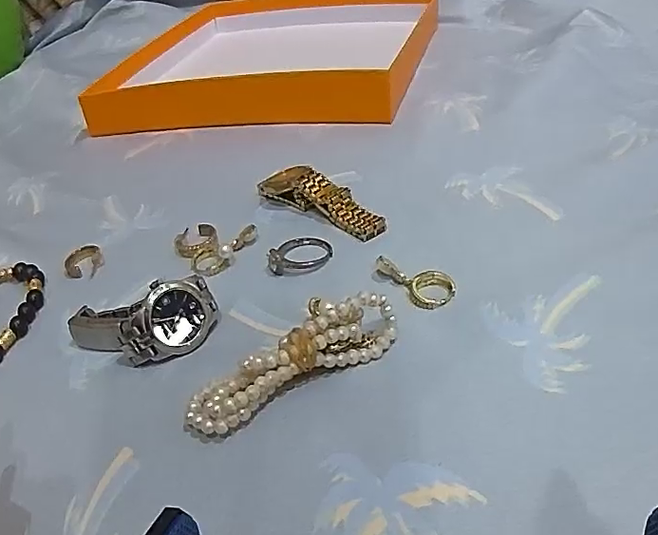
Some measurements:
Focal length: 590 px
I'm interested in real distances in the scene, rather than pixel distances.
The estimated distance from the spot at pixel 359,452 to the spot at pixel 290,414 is 2.5 centimetres.
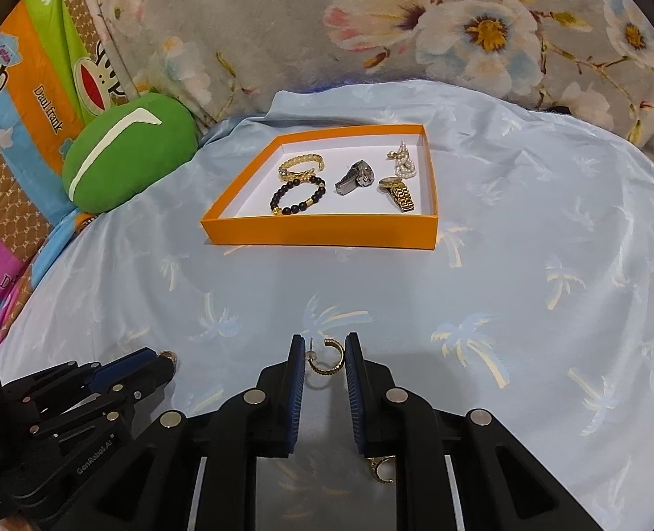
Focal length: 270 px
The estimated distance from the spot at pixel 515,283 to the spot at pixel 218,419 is 19.1 centimetres.
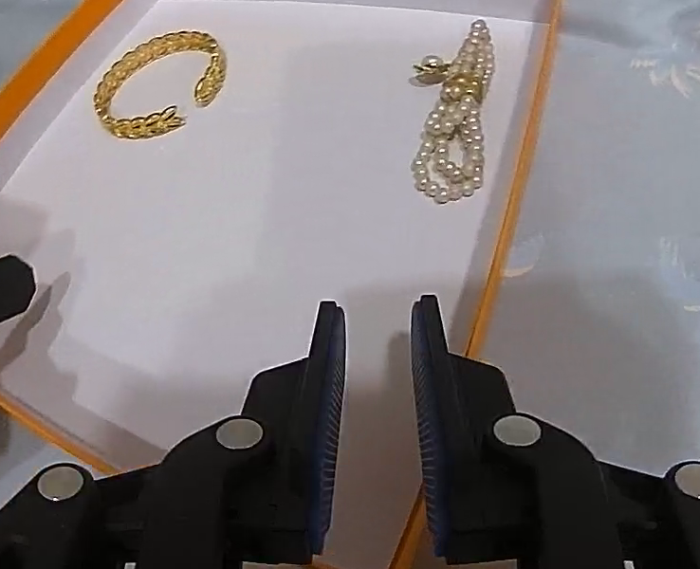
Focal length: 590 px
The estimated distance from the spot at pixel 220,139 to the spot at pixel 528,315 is 12.5 centimetres.
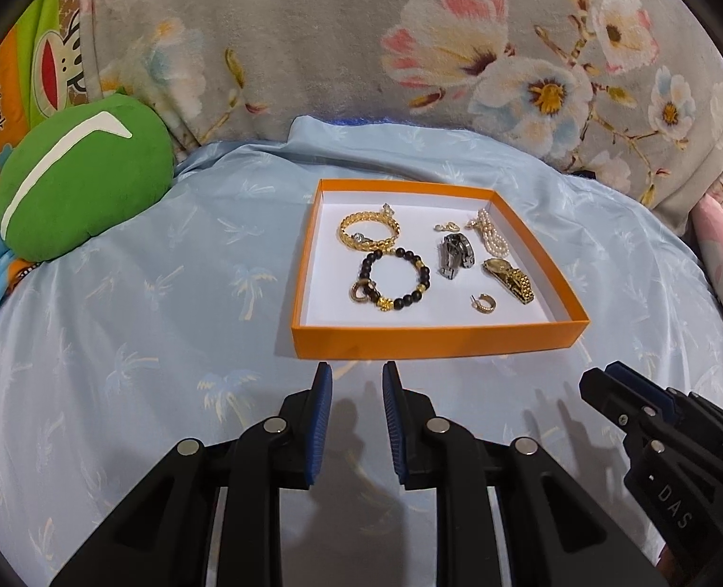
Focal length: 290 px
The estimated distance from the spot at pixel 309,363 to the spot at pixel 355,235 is 13.6 centimetres.
